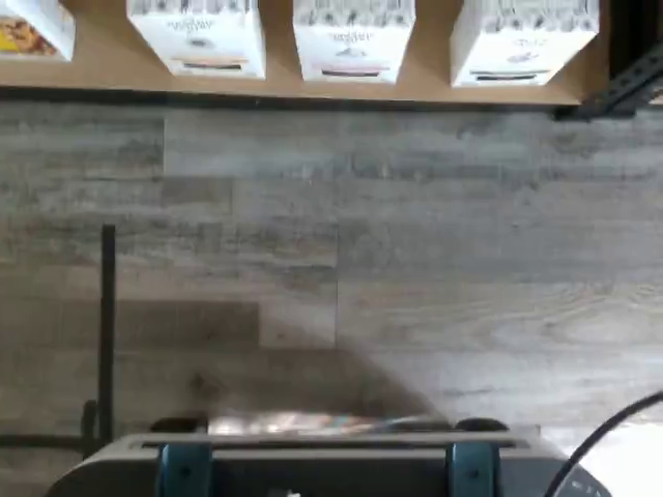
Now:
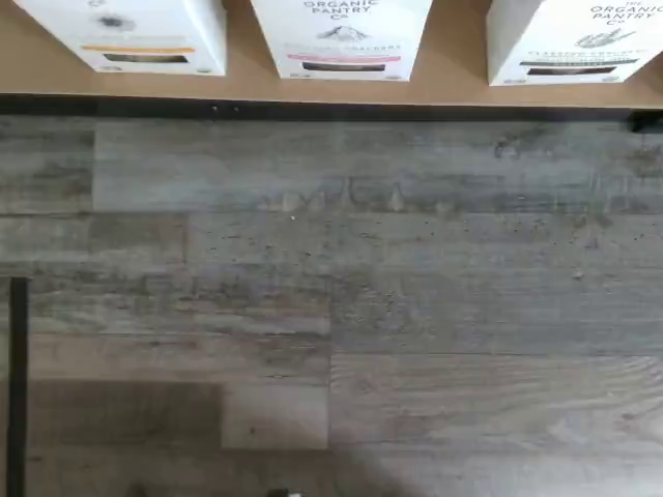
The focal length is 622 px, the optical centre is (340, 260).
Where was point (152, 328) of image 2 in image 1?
[207, 262]
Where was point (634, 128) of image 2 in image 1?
[556, 118]
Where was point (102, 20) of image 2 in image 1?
[192, 42]
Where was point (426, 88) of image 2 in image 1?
[407, 89]
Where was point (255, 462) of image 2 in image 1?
[283, 358]
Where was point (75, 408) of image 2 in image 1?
[151, 320]
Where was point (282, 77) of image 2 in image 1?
[305, 79]
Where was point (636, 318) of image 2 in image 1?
[556, 255]
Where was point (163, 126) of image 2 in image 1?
[214, 115]
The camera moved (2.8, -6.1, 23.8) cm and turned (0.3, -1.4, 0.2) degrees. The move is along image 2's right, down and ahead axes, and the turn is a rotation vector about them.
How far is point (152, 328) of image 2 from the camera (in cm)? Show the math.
Same point in image 1: (207, 262)
Lens distortion: small
Corrected for the turn = (207, 262) rotated by (-0.3, 1.4, -0.2) degrees = (223, 266)
Disparity in x = 223 - 152 = 71 px
Pixels from centre = 223 - 340 = -117 px
Depth = (focal length × move right - pixels from centre × move ahead) / disparity = (622 × 2.8 - (-117) × 23.8) / 71 = (1741.6 - (-2784.6)) / 71 = 4526.2 / 71 = 63.7 cm
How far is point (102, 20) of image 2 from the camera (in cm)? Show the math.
Same point in image 1: (192, 42)
Lens distortion: small
Corrected for the turn = (192, 42) rotated by (-0.3, 1.4, -0.2) degrees = (207, 47)
Disparity in x = 207 - 102 = 105 px
Pixels from centre = 207 - 340 = -133 px
Depth = (focal length × move right - pixels from centre × move ahead) / disparity = (622 × 2.8 - (-133) × 23.8) / 105 = (1741.6 - (-3165.4)) / 105 = 4907 / 105 = 46.7 cm
